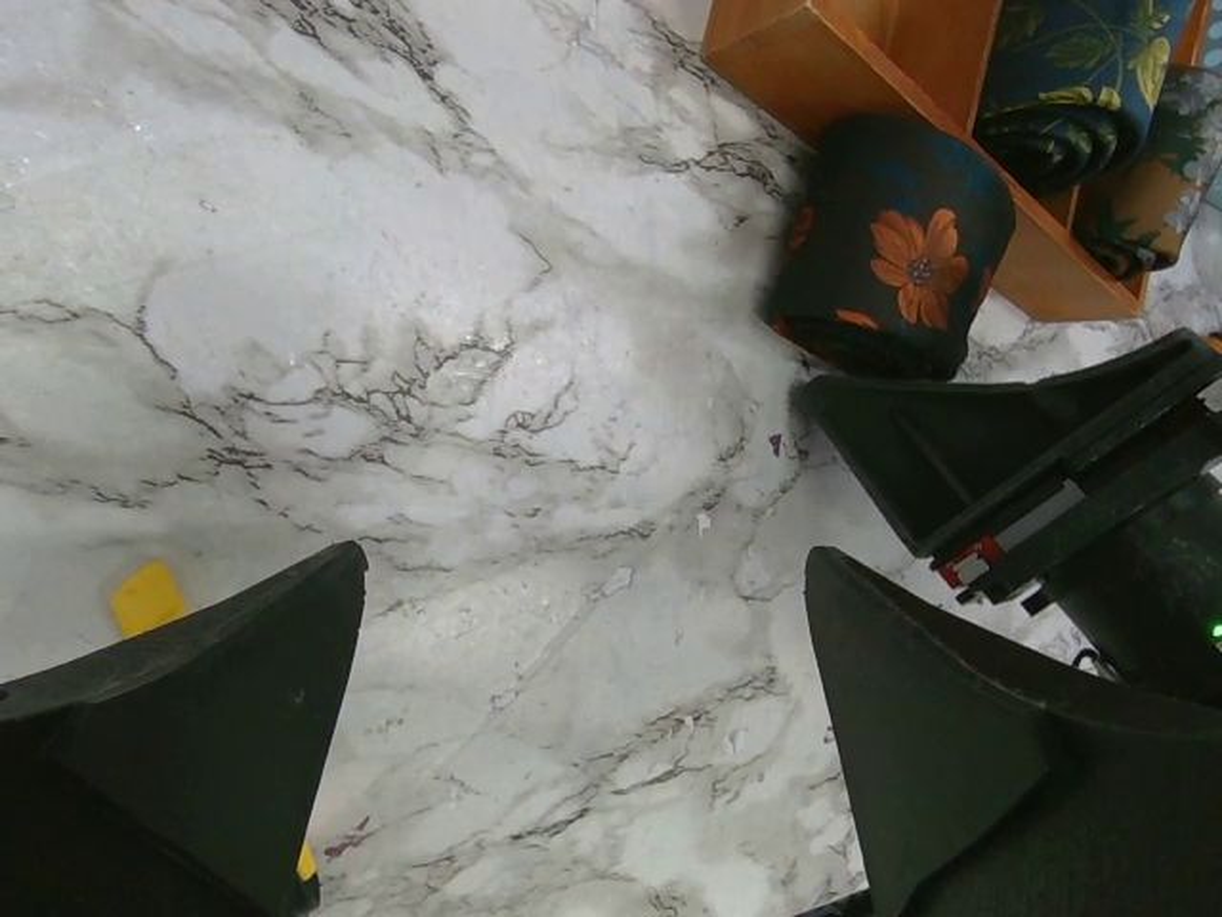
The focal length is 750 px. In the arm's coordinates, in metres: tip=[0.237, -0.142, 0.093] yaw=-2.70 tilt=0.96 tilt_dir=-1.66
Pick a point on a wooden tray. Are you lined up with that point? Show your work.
Wooden tray: at (816, 62)
Spot straight below the gripper: (428, 512)
Gap right in the image ≈ 0.119 m
Gap up in the image ≈ 0.141 m
Image right, in the arm's axes = (cos(yaw), sin(yaw)) = (cos(-2.70), sin(-2.70)) = (-0.904, -0.427)
Image up, in the arm's axes = (-sin(yaw), cos(yaw)) = (0.427, -0.904)
Move = gap right · image right + gap up · image up = 0.119 · (-0.904, -0.427) + 0.141 · (0.427, -0.904) = (-0.047, -0.178) m
New position = tip + move = (0.237, -0.142) + (-0.047, -0.178) = (0.190, -0.320) m
Distance to move = √((-0.047)² + (-0.178)²) = 0.184 m
Lined up (within 0.02 m)? 0.184 ≥ 0.02, so no
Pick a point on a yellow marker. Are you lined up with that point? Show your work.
Yellow marker: at (146, 602)
Spot straight below the gripper: (428, 512)
Gap right in the image ≈ -0.071 m
Gap up in the image ≈ -0.014 m
Image right, in the arm's axes = (cos(yaw), sin(yaw)) = (cos(-2.70), sin(-2.70)) = (-0.904, -0.427)
Image up, in the arm's axes = (-sin(yaw), cos(yaw)) = (0.427, -0.904)
Move = gap right · image right + gap up · image up = -0.071 · (-0.904, -0.427) + (-0.014) · (0.427, -0.904) = (0.058, 0.043) m
New position = tip + move = (0.237, -0.142) + (0.058, 0.043) = (0.295, -0.099) m
Distance to move = √(0.058² + 0.043²) = 0.072 m
Lined up (within 0.02 m)? 0.072 ≥ 0.02, so no
